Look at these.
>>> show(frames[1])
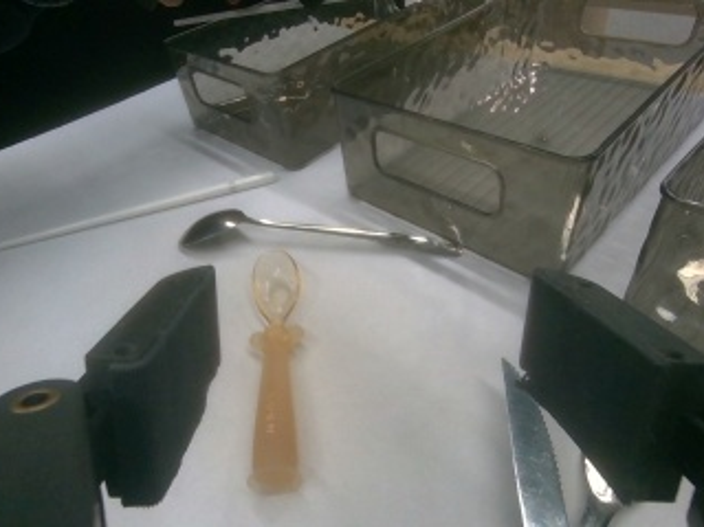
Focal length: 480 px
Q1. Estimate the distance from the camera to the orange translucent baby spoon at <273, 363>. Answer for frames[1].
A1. 22.4 cm

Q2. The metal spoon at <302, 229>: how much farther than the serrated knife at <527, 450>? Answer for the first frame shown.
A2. 12.8 cm

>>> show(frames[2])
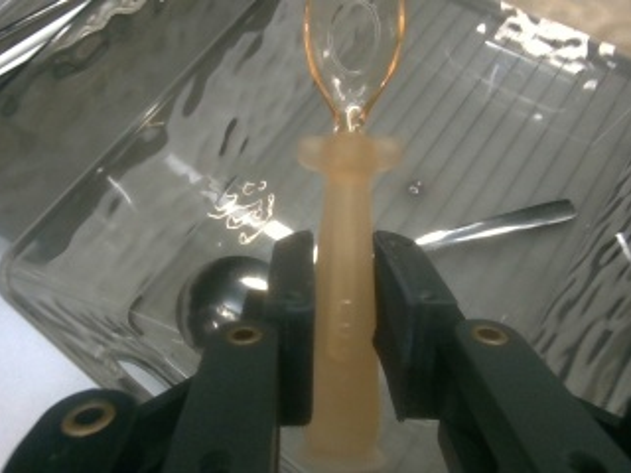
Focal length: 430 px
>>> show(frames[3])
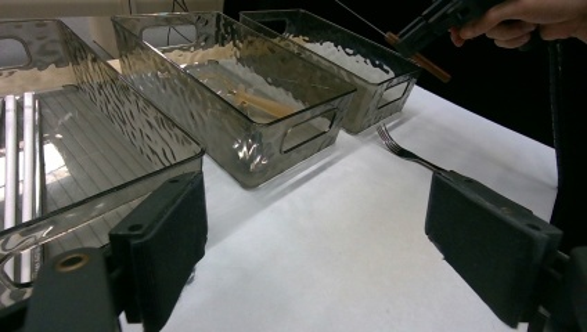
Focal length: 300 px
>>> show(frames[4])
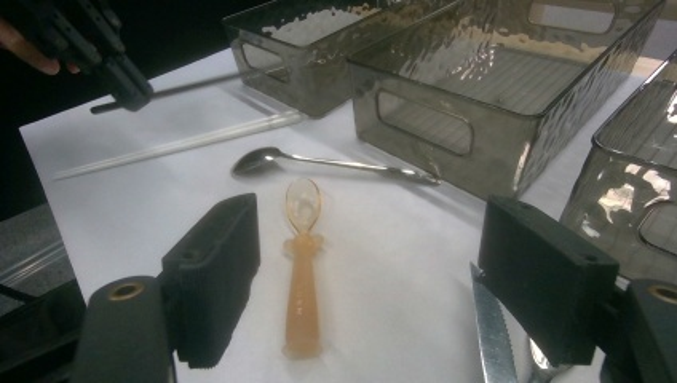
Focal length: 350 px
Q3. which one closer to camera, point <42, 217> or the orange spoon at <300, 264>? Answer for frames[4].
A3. the orange spoon at <300, 264>

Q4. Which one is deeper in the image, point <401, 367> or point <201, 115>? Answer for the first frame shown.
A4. point <201, 115>

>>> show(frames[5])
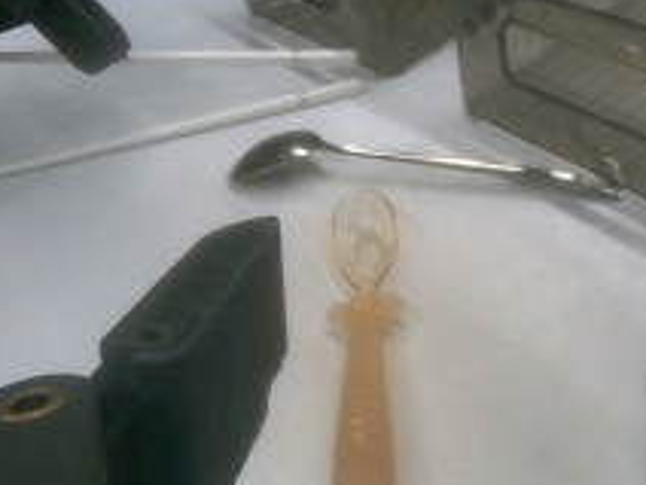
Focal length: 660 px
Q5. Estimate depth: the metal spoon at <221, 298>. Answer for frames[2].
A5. 18.2 cm

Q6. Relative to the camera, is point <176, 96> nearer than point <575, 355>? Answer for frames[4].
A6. no

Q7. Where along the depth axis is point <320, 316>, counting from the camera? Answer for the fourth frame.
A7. 20.3 cm

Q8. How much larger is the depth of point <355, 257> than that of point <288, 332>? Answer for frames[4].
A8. 4.6 cm

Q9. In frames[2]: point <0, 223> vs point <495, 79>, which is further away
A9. point <495, 79>

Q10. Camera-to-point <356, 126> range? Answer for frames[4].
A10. 31.4 cm

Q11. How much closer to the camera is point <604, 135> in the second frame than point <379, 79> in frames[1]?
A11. 9.7 cm

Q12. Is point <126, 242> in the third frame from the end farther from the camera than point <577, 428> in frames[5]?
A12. no

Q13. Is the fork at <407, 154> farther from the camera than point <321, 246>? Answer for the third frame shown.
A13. yes

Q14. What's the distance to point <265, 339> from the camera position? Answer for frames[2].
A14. 6.9 cm

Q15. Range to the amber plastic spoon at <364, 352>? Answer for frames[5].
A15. 22.7 cm

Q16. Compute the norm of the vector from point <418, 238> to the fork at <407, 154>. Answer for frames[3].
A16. 14.1 cm

